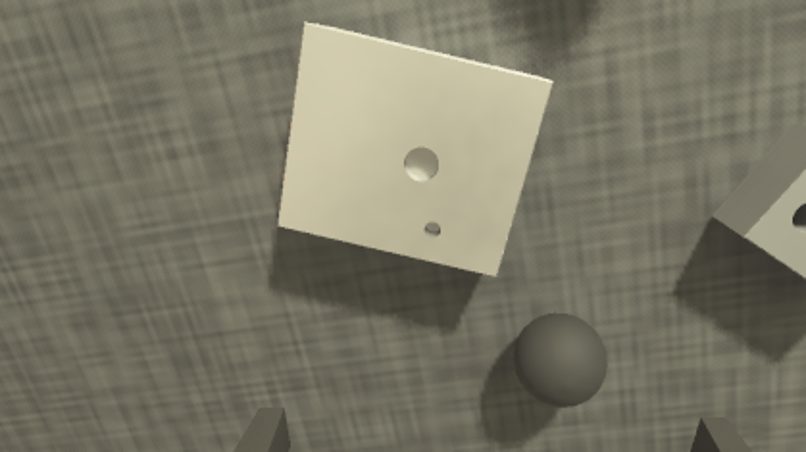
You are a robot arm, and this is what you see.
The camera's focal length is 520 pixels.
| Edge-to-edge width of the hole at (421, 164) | 13 mm |
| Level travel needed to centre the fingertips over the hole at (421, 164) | 46 mm |
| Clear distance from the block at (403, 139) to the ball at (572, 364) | 32 mm |
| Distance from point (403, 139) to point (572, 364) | 110 mm |
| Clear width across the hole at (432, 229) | 6 mm |
